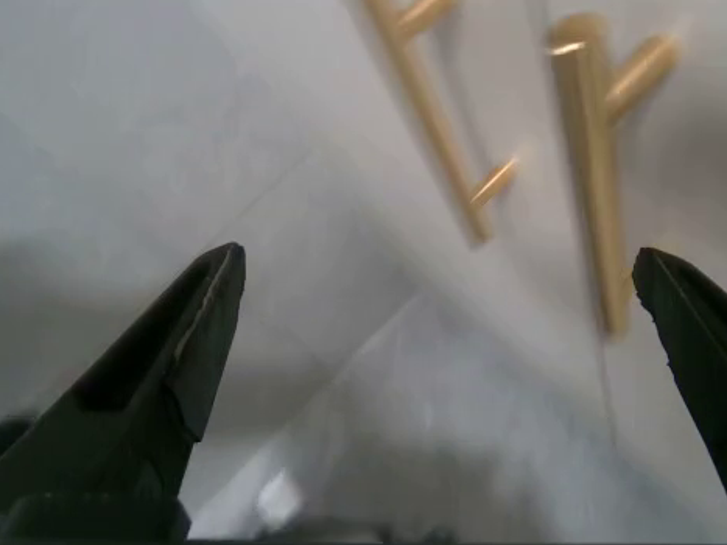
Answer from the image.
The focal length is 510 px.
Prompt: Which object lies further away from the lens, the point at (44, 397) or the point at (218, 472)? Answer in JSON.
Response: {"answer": "point at (218, 472)"}

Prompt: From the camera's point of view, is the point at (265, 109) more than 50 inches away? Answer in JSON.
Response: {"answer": false}

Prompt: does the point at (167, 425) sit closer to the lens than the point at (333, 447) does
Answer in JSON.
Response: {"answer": true}

